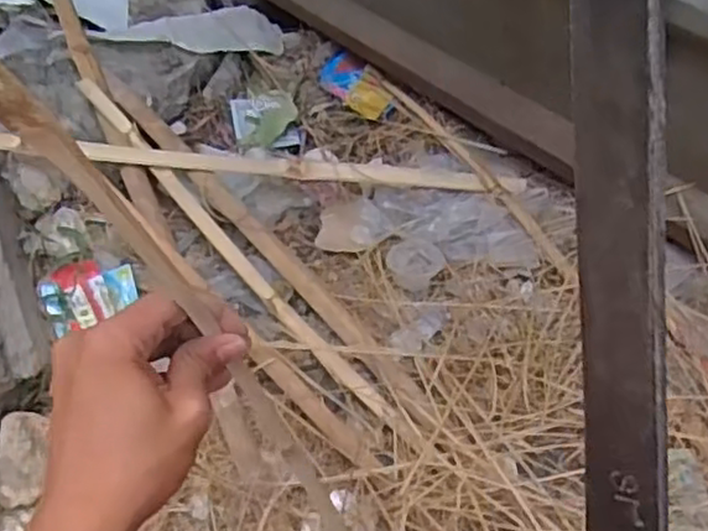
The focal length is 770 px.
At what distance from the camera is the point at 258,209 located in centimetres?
102.5

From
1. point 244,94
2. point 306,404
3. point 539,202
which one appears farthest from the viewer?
point 244,94

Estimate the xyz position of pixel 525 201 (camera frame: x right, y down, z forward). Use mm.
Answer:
(219, -82, 984)

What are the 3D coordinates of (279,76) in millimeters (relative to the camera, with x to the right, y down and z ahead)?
(-112, -284, 1164)

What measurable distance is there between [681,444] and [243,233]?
1.809 feet

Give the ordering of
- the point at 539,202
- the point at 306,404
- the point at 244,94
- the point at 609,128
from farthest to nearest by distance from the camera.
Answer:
1. the point at 244,94
2. the point at 539,202
3. the point at 306,404
4. the point at 609,128

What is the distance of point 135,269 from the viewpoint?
97.0cm

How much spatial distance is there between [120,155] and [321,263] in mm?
293

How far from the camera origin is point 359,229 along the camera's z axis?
0.953m

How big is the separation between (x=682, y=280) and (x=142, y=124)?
27.77 inches

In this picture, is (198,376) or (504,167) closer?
(198,376)

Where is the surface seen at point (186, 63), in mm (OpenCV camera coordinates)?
(-247, -298, 1146)

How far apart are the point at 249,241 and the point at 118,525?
2.084 ft

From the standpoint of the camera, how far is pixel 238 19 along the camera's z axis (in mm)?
1213

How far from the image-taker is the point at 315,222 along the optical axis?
1.035 metres

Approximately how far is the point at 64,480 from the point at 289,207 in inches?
27.87

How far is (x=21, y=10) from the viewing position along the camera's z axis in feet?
3.792

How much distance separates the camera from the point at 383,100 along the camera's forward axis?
1.116 metres

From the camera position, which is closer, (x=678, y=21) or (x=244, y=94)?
(x=678, y=21)

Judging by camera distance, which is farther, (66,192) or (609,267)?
(66,192)

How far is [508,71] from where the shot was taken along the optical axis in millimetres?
1000

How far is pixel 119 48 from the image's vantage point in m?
1.142

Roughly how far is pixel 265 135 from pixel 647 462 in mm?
931
